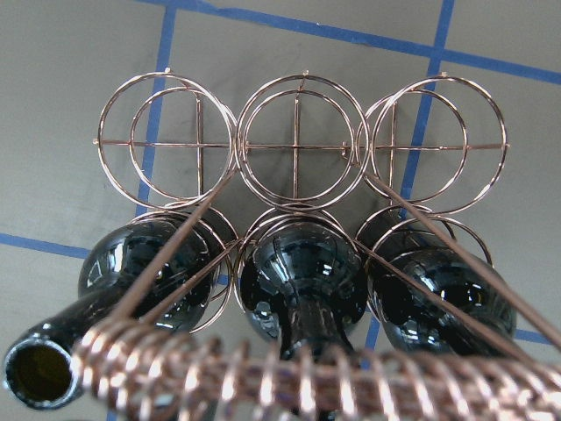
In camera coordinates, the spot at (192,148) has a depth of 0.37 m.
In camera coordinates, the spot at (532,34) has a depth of 0.35 m.
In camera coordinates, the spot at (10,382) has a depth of 0.13 m.
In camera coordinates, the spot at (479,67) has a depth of 0.36 m.
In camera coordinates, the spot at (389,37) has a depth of 0.35 m.
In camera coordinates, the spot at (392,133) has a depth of 0.37 m.
